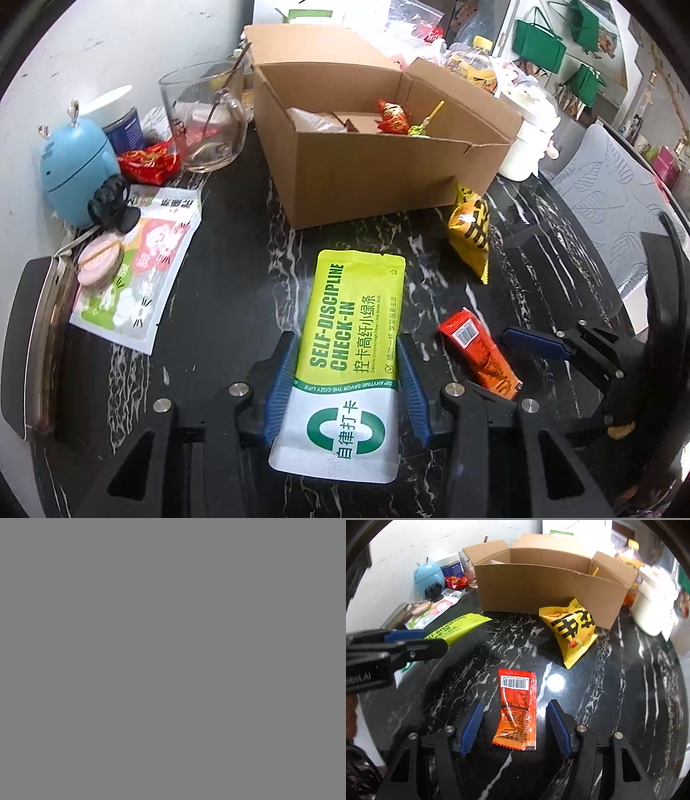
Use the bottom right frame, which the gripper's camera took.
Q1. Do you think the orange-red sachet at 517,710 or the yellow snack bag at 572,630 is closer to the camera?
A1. It looks like the orange-red sachet is nearer.

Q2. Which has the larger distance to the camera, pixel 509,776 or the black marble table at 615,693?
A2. Looks like the black marble table at 615,693.

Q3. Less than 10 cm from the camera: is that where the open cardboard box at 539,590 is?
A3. No

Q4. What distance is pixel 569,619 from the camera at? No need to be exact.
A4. Its depth is about 14 cm.

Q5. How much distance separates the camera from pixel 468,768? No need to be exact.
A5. About 9 cm.

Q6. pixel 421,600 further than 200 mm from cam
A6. Yes

